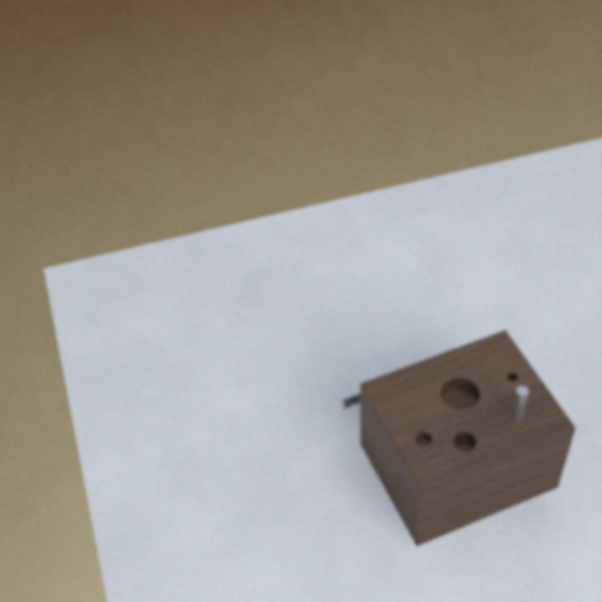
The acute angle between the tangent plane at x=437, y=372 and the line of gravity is 89°.
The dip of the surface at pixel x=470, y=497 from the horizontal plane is 90°.
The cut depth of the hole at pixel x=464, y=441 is 1.1 centimetres.
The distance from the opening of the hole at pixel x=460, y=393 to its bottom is 1.1 centimetres.
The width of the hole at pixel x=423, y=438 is 0.9 centimetres.
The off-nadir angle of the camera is 42°.
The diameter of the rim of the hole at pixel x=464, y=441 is 1.2 centimetres.
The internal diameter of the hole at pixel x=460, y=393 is 2.0 centimetres.
